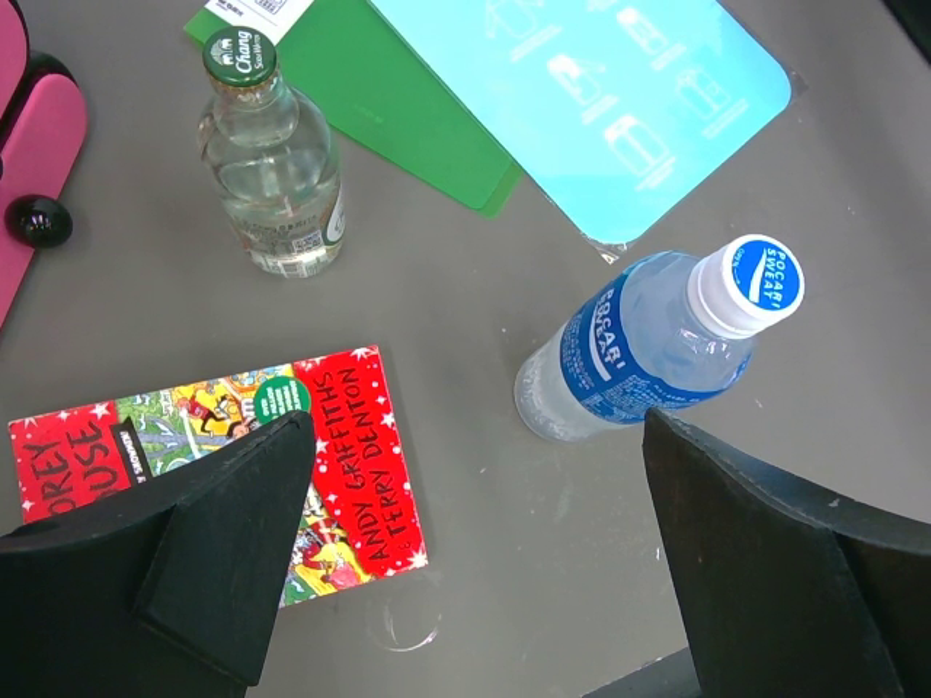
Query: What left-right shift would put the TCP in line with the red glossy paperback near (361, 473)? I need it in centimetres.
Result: left 6.5
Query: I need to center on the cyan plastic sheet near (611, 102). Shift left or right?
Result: right
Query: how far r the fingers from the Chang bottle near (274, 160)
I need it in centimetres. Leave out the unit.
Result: 17.2
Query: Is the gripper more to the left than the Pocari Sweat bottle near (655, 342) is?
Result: Yep.
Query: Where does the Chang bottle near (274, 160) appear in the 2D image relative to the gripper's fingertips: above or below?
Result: Above.
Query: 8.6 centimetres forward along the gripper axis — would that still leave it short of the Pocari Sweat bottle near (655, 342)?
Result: Nope.
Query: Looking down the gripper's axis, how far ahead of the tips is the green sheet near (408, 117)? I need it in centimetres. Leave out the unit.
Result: 30.8
